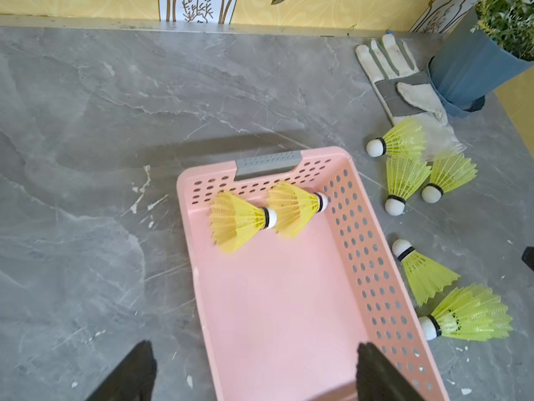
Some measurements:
- Turned upside down by a half turn, would the image show the neon yellow-green plastic shuttlecock at <431, 276> in its left half?
- Yes.
- Suppose the image is cut down the middle and the two halves trade places. Would the neon yellow-green plastic shuttlecock at <431, 276> then sit in the left-hand half?
- Yes.
